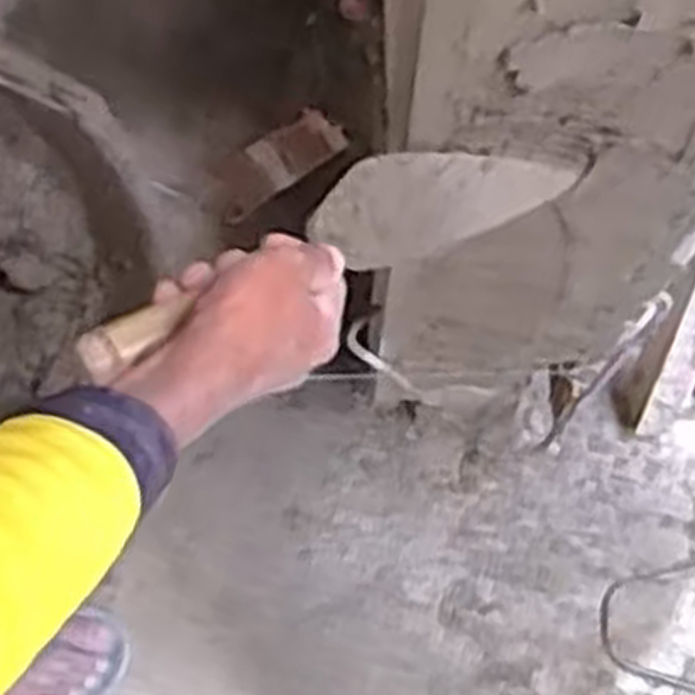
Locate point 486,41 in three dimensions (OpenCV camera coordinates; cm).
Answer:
(5.9, -13.1, 54.1)

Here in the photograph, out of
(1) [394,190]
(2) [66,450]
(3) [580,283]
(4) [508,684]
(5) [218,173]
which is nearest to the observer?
(2) [66,450]

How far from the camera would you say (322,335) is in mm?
597

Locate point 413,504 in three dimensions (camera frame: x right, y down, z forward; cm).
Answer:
(6.6, 16.0, 126.3)

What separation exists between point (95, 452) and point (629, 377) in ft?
2.94

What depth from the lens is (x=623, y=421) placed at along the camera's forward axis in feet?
4.22

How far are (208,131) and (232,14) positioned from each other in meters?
0.14

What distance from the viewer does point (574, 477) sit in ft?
4.17

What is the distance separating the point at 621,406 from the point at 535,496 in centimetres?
13.0

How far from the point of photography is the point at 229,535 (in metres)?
1.24

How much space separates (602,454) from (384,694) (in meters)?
0.33

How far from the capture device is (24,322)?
744mm

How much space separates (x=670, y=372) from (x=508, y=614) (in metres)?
0.28

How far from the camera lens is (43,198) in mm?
742

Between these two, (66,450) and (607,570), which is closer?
(66,450)

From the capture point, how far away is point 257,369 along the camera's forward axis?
1.820 ft

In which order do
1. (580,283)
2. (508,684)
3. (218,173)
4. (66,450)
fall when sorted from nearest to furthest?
1. (66,450)
2. (580,283)
3. (508,684)
4. (218,173)

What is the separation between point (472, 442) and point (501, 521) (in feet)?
0.28

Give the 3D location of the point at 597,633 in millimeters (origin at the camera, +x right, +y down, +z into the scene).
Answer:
(244, 280, 1228)

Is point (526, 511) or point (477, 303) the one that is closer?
point (477, 303)

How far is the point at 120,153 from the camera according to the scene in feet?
2.20

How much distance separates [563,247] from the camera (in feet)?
2.60

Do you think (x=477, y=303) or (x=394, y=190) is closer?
(x=394, y=190)
